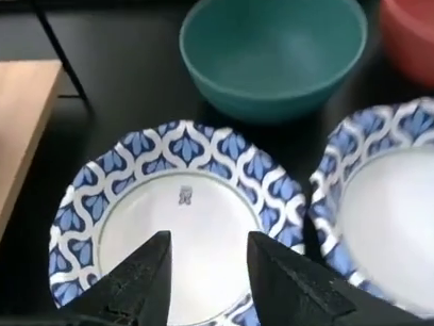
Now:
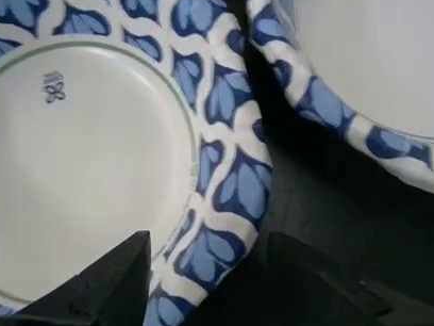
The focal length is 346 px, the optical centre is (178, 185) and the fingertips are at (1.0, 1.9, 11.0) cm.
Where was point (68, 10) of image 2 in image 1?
[212, 160]
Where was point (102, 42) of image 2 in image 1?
[223, 181]
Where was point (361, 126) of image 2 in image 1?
[357, 278]
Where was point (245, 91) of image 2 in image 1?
[299, 238]
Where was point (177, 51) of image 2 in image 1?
[266, 203]
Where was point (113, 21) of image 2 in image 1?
[235, 174]
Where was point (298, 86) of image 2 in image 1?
[328, 246]
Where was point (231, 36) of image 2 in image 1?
[299, 207]
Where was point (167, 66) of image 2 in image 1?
[258, 208]
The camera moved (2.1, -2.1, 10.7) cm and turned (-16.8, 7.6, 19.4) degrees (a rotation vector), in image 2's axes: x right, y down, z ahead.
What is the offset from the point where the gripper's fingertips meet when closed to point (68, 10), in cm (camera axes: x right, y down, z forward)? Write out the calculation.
Same point in image 1: (212, 160)
Lens distortion: small
Corrected for the turn = (212, 160) rotated by (16.8, -7.6, -19.4) degrees = (138, 52)
Parallax in x = 138 - 68 = 70 px
Pixels from centre = 138 - 178 = -40 px
Depth = (focal length × move right - pixels from centre × move ahead) / parallax = (346 × 2.1 - (-40) × 10.7) / 70 = (726.6 - (-428)) / 70 = 1154.6 / 70 = 16.5 cm
Right of the camera = (x - centre x) × depth / focal length = (68 - 178) × 16.5 / 346 = -5.2 cm
Down from the camera = (y - centre y) × depth / focal length = (10 - 185) × 16.5 / 346 = -8.3 cm
Offset = (right, down, depth) - fingertips = (-5.2, -8.3, 16.5) - (1.0, 1.9, 11.0) = (-6.2, -10.2, 5.5) cm
Between the fingers? no
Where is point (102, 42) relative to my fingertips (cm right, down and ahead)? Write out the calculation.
Same point in image 1: (223, 181)
Lens distortion: small
Corrected for the turn = (223, 181) rotated by (16.8, -7.6, -19.4) degrees = (157, 71)
Parallax in x = 157 - 102 = 55 px
Pixels from centre = 157 - 178 = -21 px
Depth = (focal length × move right - pixels from centre × move ahead) / parallax = (346 × 2.1 - (-21) × 10.7) / 55 = (726.6 - (-224.7)) / 55 = 951.3 / 55 = 17.3 cm
Right of the camera = (x - centre x) × depth / focal length = (102 - 178) × 17.3 / 346 = -3.8 cm
Down from the camera = (y - centre y) × depth / focal length = (42 - 185) × 17.3 / 346 = -7.2 cm
Offset = (right, down, depth) - fingertips = (-3.8, -7.2, 17.3) - (1.0, 1.9, 11.0) = (-4.8, -9.1, 6.3) cm
Between the fingers? no
